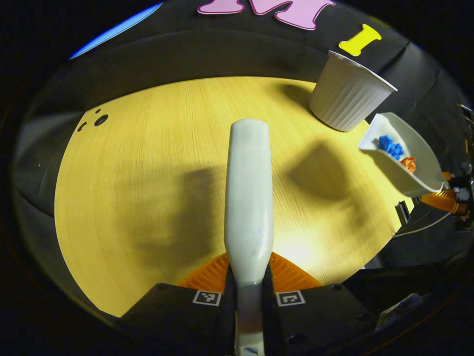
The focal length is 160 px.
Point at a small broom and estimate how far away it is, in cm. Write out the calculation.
Position in the image: (249, 198)
Edge pixels: (224, 237), (273, 237)
Span in pixels = 273 − 224 = 49 px
Actual span ≈ 3.4 cm
Distance from the camera = focal length × actual span / span in pixels = 160 × 3.4 / 49 = 11.1 cm
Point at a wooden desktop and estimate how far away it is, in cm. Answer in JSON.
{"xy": [138, 188], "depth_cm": 22.8}
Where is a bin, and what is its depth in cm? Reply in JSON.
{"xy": [348, 94], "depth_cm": 25.4}
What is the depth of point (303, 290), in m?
0.066
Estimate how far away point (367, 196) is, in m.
0.283
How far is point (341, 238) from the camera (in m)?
0.234
